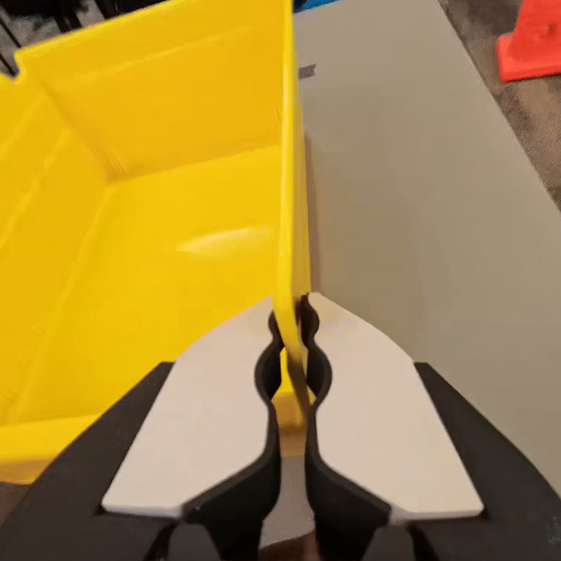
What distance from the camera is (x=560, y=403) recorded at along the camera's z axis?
0.150 m

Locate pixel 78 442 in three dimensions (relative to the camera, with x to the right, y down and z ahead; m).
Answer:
(-0.038, 0.031, 0.072)

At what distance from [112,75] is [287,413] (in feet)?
0.983

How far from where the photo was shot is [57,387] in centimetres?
22.8

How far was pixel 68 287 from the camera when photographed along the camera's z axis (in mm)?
285

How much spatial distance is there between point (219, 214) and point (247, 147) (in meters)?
0.079

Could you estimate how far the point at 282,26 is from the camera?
0.290m

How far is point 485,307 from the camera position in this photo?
189mm

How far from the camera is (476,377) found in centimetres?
16.7

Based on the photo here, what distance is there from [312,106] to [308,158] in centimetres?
7.9

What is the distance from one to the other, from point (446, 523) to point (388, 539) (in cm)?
1.1

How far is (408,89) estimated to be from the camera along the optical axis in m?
0.341

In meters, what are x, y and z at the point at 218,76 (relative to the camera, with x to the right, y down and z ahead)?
(-0.044, -0.148, 0.312)

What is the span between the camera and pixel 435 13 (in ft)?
1.381

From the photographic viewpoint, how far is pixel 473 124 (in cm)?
28.7

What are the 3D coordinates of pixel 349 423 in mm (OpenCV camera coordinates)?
(14, 30, 75)
